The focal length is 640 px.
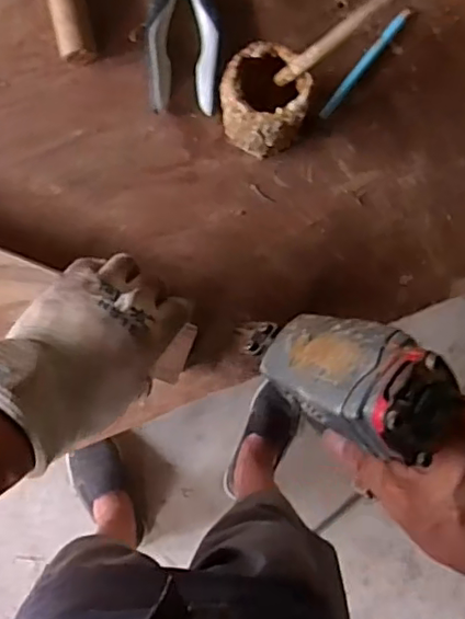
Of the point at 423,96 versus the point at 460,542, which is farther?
the point at 423,96

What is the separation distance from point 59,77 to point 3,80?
0.049 metres

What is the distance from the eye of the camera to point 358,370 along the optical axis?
0.321 m

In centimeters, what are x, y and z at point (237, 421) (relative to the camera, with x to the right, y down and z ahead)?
(1.1, 23.5, 136.2)

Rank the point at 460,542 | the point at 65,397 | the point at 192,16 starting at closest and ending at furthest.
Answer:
the point at 460,542 → the point at 65,397 → the point at 192,16

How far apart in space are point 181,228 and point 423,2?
31.1cm

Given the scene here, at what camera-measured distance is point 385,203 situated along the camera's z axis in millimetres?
567

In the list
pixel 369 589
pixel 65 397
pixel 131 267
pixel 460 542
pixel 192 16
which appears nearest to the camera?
pixel 460 542

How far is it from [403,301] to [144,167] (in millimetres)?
261

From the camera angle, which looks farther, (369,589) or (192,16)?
(369,589)

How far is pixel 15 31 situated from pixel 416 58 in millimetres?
366

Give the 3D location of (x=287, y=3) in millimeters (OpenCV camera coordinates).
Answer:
(52, -286, 575)

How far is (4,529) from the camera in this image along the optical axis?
1.399 meters

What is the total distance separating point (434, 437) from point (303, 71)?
0.925 ft

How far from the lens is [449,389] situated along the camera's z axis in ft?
1.068

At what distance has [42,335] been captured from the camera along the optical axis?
1.333 ft

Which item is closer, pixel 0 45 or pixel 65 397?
pixel 65 397

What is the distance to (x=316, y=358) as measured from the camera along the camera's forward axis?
34.8 cm

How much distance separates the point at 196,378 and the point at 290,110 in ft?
0.779

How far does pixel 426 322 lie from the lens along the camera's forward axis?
140.6 centimetres

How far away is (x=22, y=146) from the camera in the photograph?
56.1 cm

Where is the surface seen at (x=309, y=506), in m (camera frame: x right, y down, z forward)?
(0.170, 0.429, 1.412)

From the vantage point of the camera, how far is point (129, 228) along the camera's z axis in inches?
22.16
